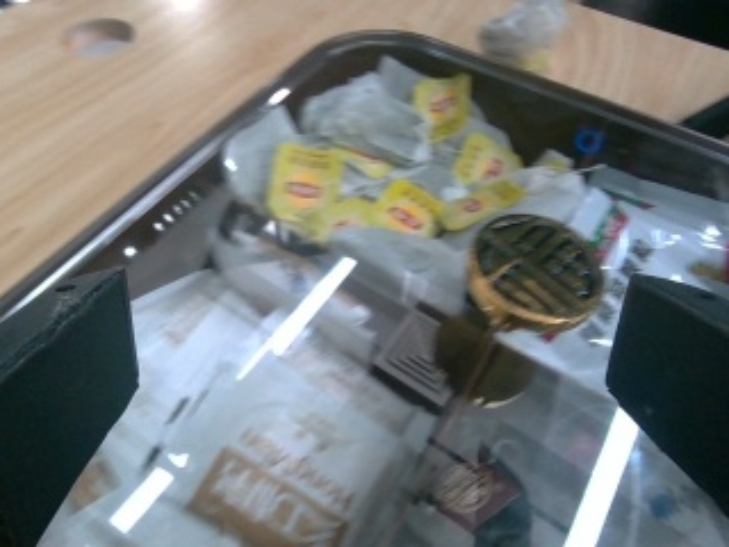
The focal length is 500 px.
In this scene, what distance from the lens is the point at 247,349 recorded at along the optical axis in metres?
0.16

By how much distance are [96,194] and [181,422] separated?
156 mm

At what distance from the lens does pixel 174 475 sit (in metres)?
0.14

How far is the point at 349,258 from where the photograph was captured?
6.65 inches

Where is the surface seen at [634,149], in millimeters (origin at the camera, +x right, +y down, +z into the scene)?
(114, -53, 218)

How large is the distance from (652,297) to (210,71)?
0.30m

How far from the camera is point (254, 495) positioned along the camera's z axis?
139mm

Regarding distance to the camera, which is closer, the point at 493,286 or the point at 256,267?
the point at 493,286

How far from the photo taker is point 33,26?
0.33m

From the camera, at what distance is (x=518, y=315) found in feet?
0.38

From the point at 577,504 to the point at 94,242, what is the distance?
163 millimetres

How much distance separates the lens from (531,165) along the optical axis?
0.797 ft

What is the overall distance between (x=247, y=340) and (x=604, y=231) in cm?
12.6

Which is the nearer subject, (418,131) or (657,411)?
(657,411)

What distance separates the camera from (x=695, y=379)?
3.01 inches

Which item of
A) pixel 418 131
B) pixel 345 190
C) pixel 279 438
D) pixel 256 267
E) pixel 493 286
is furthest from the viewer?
pixel 418 131

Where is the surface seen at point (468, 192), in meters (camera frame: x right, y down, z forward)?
(0.046, -0.036, 0.227)

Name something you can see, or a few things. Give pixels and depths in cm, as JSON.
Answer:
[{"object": "brown-and-white sachet", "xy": [269, 495], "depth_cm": 14.1}]
